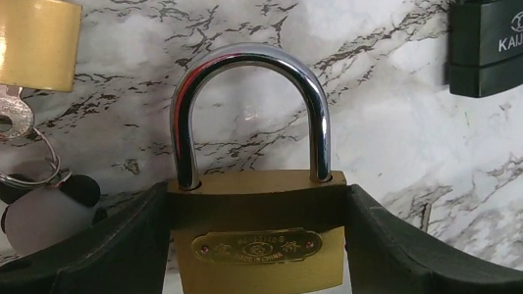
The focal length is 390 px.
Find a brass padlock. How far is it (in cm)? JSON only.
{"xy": [258, 233], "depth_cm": 14.1}
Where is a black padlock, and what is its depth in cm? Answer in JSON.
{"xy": [494, 47], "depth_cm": 19.2}
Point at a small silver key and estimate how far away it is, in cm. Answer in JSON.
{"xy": [1, 103], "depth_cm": 10.9}
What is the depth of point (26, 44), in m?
0.104
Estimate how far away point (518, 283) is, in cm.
4.2
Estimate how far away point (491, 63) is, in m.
0.195
